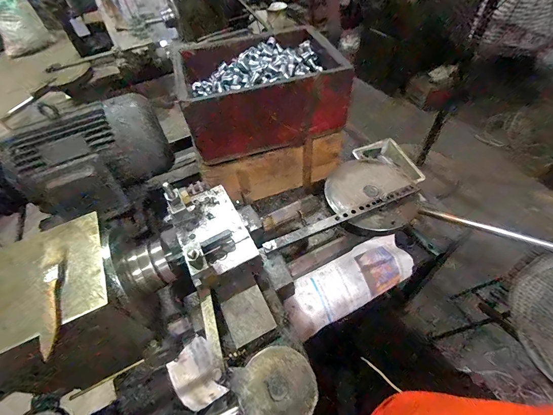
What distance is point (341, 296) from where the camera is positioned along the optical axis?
59.4cm

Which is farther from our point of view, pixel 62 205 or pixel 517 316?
pixel 517 316

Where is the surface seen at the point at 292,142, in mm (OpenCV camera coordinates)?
(38, -152, 659)

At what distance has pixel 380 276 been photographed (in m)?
0.62

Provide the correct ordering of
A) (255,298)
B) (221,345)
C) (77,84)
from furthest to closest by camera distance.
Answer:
(77,84) → (255,298) → (221,345)

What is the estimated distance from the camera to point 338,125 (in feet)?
2.13

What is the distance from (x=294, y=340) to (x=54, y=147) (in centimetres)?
59.3

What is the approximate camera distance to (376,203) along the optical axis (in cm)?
55.9

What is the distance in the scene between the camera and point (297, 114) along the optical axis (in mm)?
603

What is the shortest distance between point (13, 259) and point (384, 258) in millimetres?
642

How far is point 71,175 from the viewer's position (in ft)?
1.74

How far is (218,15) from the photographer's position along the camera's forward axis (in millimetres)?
1117

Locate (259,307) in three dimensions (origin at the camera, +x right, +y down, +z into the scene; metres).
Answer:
(-0.027, 0.160, 0.451)

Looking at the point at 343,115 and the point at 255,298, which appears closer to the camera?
the point at 255,298

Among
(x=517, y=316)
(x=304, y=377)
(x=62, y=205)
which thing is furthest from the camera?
(x=517, y=316)

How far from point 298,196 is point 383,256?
0.28 metres

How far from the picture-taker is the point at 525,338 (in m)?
0.59

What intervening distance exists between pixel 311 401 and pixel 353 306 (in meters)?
0.27

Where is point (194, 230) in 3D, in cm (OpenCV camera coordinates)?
(-14.6, 4.1, 50.0)

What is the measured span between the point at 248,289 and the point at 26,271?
0.31 m

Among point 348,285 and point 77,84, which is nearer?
point 348,285

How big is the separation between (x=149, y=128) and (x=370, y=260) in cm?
56.1

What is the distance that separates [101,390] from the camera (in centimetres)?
52.2
